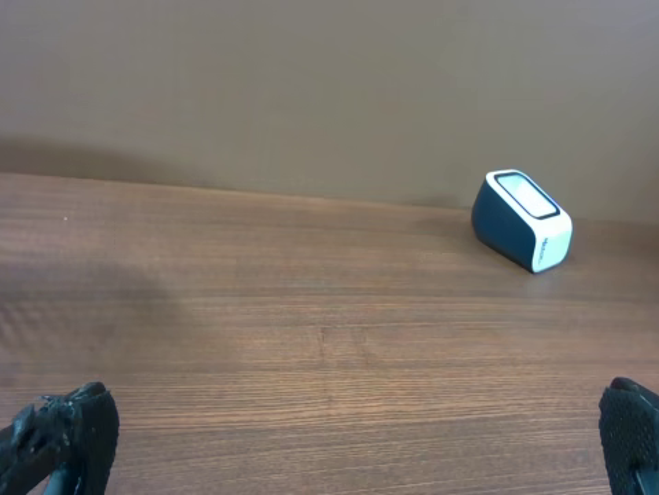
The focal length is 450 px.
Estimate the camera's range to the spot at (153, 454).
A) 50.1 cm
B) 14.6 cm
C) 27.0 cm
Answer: C
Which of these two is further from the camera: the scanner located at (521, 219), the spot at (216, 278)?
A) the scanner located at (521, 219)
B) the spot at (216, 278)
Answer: A
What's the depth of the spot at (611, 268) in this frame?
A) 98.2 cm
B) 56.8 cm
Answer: B
